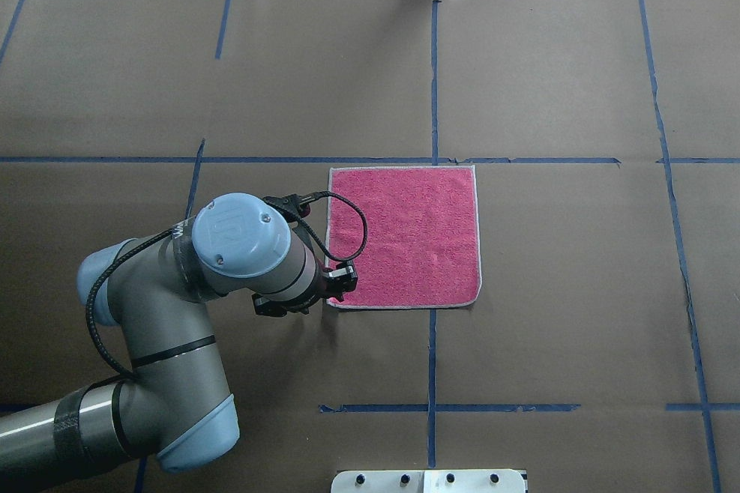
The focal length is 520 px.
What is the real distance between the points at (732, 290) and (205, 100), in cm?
94.0
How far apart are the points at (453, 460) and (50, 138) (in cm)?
85.6
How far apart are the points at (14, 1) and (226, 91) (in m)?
0.476
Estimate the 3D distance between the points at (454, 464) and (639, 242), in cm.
44.6
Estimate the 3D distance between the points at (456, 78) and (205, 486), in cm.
75.3
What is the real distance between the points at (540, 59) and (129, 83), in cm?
74.6
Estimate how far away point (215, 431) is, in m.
0.484
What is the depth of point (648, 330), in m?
0.795
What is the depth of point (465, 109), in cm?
93.7
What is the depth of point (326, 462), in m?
0.732
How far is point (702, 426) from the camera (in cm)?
75.2
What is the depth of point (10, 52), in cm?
97.1
